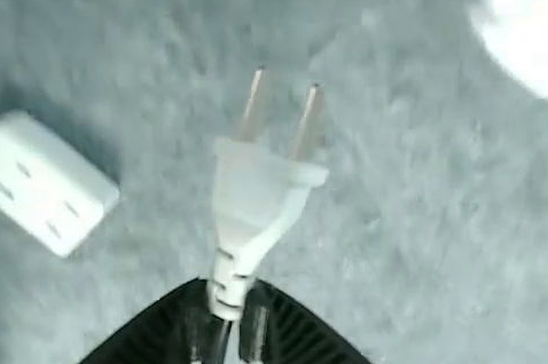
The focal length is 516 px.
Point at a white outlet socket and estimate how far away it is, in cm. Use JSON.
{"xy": [40, 180], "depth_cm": 19.9}
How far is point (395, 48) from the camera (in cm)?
18.5
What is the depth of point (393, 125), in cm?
19.6
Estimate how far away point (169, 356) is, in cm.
10.0
